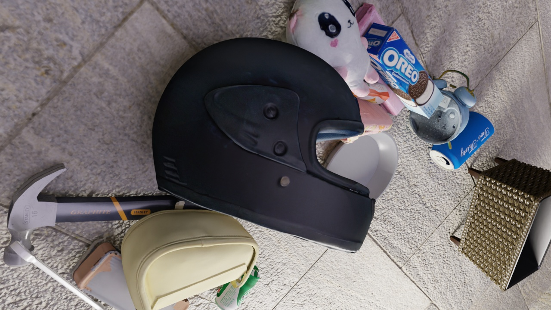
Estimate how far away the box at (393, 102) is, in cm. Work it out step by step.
Edges: (364, 2), (396, 115)
Actual span ≈ 22.2 cm
Apparent span = √((396 - 364)² + (115 - 2)²) = 117 px
Focal length ≈ 390 px
Distance = focal length · actual span / apparent span = 390 · 22.2 / 117 = 74.0 cm
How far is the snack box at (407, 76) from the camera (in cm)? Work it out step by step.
Edges: (369, 25), (432, 114)
Actual span ≈ 19.9 cm
Apparent span = √((432 - 369)² + (114 - 25)²) = 109 px
Distance = focal length · actual span / apparent span = 390 · 19.9 / 109 = 71.2 cm
